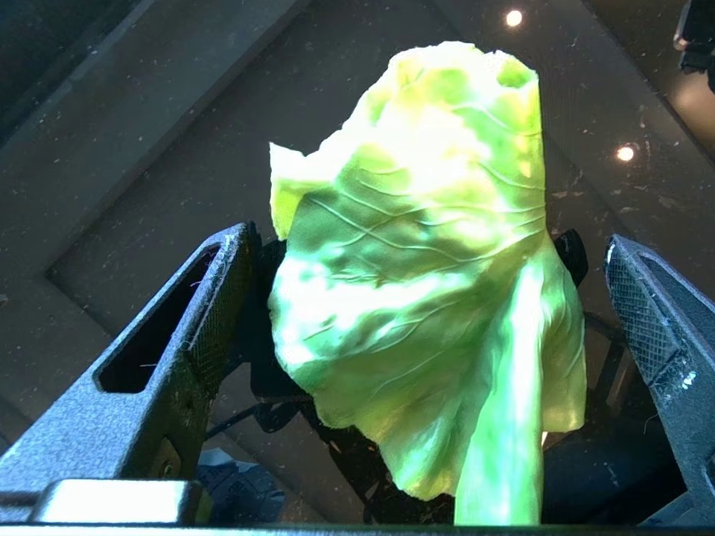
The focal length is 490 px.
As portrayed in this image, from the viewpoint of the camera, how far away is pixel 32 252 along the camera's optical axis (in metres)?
0.156

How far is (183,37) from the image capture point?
16.8 cm

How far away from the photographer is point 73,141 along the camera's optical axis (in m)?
0.158

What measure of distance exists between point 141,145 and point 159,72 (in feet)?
0.084

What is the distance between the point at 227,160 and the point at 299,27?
0.177ft

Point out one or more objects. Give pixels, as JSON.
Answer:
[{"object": "lettuce leaf", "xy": [425, 297]}]

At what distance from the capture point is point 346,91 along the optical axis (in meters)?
0.180

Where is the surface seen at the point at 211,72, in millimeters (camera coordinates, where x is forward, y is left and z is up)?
(170, 50, 67)

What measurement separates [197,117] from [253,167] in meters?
0.026

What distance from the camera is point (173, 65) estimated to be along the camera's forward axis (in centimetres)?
16.8

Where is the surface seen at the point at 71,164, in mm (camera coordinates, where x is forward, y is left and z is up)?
(158, 89, 32)

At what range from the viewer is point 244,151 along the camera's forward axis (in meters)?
0.176

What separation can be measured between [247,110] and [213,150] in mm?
19

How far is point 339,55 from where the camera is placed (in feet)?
0.582

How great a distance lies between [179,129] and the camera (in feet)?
0.559
